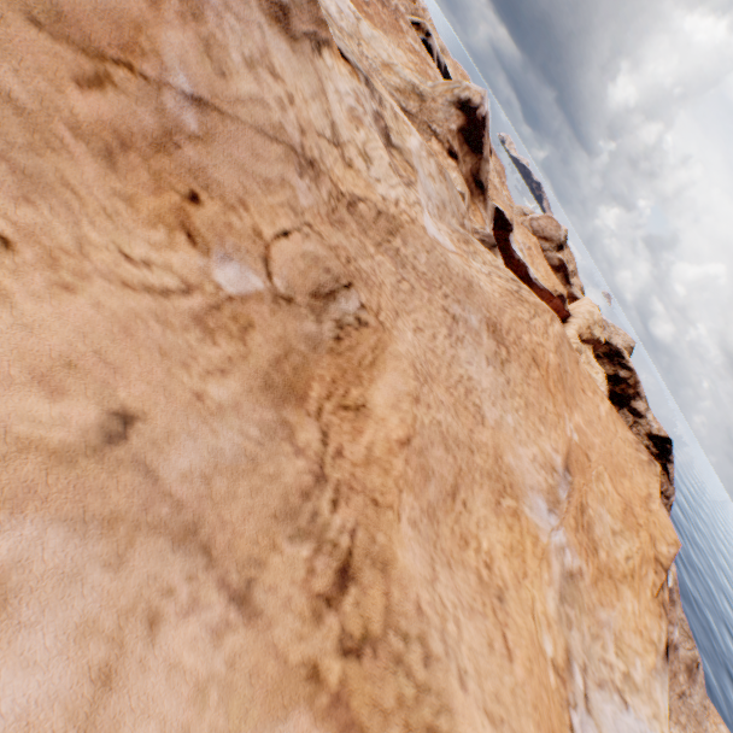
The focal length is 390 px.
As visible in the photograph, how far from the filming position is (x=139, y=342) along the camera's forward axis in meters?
3.06

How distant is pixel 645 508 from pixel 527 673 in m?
7.11

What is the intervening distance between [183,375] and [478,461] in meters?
4.93

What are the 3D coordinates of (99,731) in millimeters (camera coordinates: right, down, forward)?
(-1374, 1879, 1931)

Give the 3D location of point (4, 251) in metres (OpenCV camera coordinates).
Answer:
(-2.22, -0.70, 2.35)

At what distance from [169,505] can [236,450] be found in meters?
0.88

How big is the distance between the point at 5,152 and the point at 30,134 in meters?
0.34

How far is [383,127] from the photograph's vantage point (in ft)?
29.9

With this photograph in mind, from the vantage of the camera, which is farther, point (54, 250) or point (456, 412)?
point (456, 412)

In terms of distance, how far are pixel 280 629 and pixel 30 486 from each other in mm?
2171

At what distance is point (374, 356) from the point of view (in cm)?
572

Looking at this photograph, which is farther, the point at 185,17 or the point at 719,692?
the point at 719,692

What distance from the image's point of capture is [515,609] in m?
5.09

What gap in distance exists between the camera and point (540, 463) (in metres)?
7.40

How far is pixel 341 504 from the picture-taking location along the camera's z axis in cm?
403

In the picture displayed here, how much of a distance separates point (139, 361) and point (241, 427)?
3.74 ft

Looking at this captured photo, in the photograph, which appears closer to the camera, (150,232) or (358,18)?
(150,232)

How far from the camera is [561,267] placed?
168 ft

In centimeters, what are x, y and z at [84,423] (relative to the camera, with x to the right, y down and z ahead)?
(-178, 36, 241)

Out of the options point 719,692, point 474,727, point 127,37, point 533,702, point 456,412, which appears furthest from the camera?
point 719,692

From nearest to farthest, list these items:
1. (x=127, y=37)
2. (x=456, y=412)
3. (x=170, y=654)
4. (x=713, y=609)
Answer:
1. (x=170, y=654)
2. (x=127, y=37)
3. (x=456, y=412)
4. (x=713, y=609)

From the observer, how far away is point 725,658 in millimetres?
61296

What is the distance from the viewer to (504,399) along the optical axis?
7.70 m
